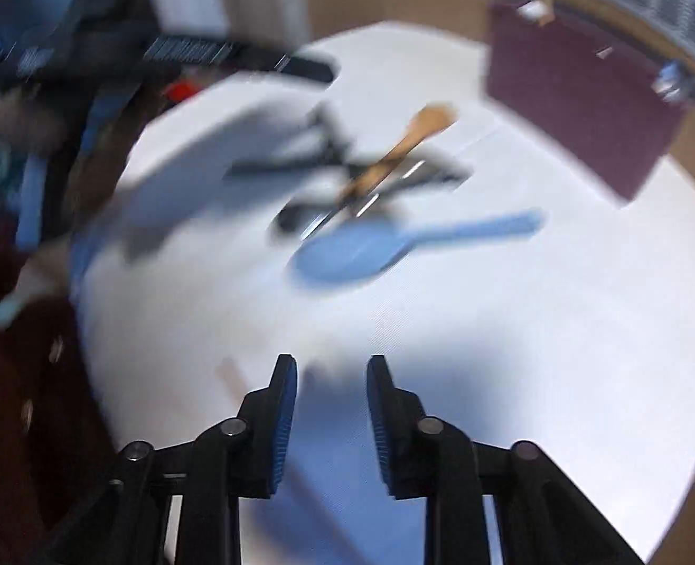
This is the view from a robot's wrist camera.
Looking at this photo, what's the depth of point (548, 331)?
14.8 cm

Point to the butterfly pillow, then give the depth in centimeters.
butterfly pillow not found

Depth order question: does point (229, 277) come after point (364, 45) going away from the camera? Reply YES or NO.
NO

